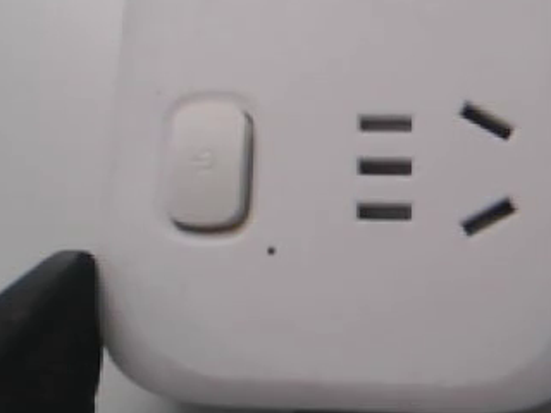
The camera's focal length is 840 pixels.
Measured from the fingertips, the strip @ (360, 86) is 36 mm away.
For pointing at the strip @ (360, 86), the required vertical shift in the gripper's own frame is up.
